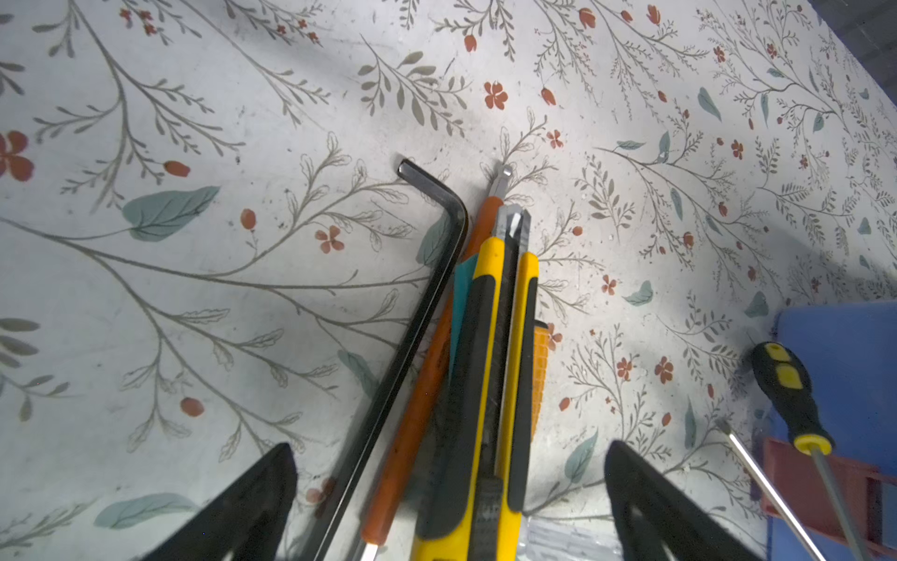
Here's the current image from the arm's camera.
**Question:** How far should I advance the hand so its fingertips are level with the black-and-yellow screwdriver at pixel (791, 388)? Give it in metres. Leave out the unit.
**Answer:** 0.090

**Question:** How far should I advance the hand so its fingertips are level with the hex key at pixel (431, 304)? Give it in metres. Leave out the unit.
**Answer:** 0.073

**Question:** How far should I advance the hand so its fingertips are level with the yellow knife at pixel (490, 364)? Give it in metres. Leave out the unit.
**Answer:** 0.041

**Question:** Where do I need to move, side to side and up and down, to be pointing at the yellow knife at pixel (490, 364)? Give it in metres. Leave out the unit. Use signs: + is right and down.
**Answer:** (0.018, 0.000)

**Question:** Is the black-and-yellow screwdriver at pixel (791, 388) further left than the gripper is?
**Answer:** No.

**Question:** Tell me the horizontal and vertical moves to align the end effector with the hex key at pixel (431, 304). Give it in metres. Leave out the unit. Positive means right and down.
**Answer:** (-0.007, -0.008)

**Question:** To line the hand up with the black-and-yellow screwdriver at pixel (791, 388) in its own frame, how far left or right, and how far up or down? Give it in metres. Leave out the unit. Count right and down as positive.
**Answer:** (0.224, 0.063)

